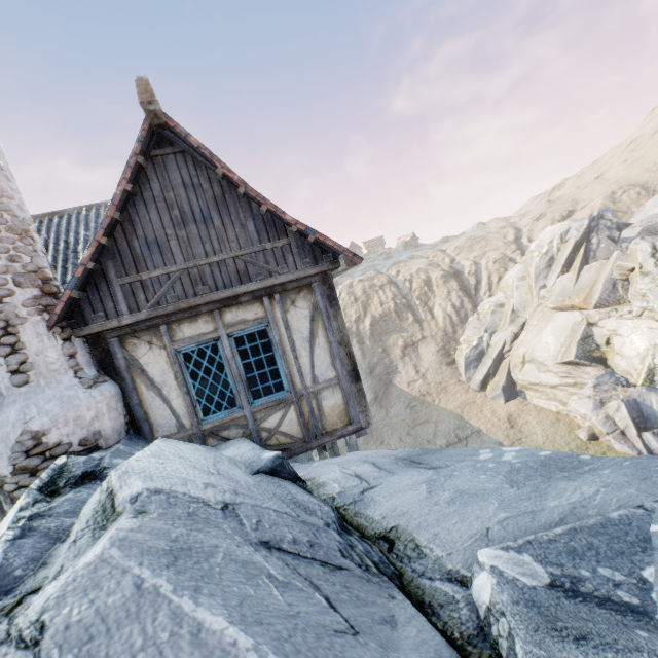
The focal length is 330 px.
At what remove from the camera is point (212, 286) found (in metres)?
5.42

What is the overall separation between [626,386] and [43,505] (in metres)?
24.8

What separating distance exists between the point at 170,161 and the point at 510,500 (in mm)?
6402

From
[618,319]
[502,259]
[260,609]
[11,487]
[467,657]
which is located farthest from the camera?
[502,259]

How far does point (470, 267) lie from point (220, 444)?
42346mm

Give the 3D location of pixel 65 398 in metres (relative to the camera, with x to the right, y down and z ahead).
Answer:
(-3.62, 0.95, 4.52)

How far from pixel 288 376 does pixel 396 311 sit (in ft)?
115

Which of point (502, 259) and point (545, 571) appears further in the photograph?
point (502, 259)

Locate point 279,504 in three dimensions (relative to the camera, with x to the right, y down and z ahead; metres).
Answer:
(-0.47, 1.67, 3.13)

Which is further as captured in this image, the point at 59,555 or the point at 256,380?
the point at 256,380

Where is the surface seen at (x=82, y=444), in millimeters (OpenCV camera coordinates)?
(-3391, 1593, 4531)

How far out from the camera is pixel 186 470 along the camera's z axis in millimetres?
3203

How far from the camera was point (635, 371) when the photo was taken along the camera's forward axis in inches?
733

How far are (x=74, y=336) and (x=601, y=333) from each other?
2663 centimetres

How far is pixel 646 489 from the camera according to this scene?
2740mm

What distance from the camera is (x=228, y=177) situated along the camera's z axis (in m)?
5.28

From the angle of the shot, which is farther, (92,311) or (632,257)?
(632,257)

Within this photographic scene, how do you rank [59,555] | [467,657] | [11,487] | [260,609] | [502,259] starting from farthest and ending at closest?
[502,259], [11,487], [59,555], [467,657], [260,609]

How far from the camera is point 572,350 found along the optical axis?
21.8 metres

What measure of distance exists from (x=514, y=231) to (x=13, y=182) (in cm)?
5478

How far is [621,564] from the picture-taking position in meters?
2.16

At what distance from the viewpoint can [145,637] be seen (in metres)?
1.55

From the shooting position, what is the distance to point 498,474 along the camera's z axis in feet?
12.2
